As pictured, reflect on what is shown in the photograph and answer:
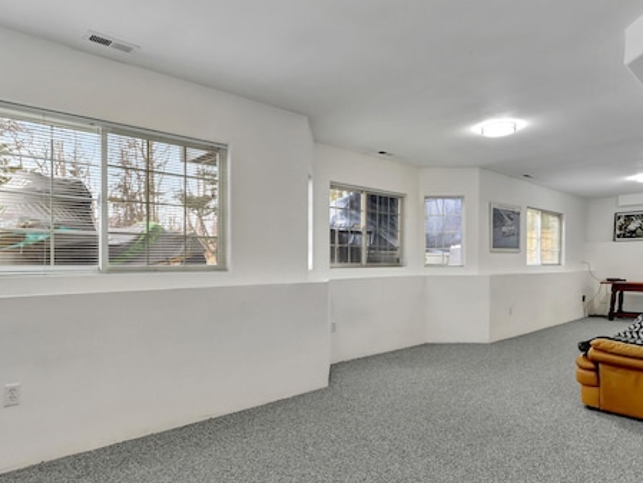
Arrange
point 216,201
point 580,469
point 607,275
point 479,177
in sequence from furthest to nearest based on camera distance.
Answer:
point 607,275, point 479,177, point 216,201, point 580,469

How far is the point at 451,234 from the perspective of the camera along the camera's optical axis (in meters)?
5.80

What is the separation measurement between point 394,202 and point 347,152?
3.59ft

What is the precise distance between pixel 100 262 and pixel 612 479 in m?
3.28

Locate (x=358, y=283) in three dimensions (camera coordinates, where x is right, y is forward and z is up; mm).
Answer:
(438, 4898, -490)

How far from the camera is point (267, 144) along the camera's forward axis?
3.64 metres

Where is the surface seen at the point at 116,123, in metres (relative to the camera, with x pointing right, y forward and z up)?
(-1.36, 2.91, 0.78)

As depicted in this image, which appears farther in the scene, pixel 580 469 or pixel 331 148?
pixel 331 148

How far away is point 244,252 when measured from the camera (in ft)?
11.3

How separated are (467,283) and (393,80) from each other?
3.36 m

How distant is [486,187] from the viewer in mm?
5914

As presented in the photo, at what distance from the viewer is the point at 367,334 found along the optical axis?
4.97 m

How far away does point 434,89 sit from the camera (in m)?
3.26

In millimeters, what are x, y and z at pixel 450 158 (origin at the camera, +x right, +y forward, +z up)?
(1617, 5309, 1029)

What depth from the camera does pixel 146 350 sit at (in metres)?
2.83

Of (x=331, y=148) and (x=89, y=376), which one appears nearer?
(x=89, y=376)

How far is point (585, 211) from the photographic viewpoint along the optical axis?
855 centimetres

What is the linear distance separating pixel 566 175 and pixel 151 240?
589cm

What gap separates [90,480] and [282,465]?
101 centimetres

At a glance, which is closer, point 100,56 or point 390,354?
point 100,56

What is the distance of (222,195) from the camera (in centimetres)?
340

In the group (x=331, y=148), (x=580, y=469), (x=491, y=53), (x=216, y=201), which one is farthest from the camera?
(x=331, y=148)

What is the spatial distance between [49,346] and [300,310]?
1.83 meters
